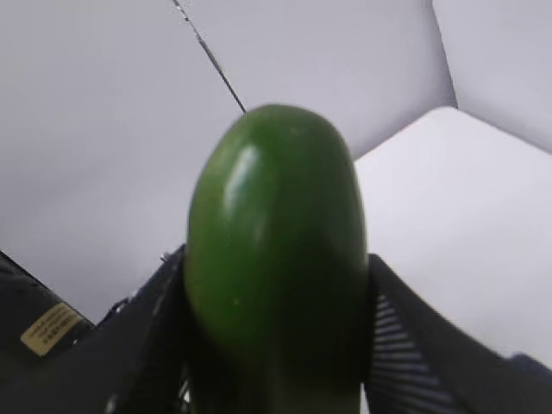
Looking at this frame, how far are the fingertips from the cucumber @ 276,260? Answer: 1.5 in.
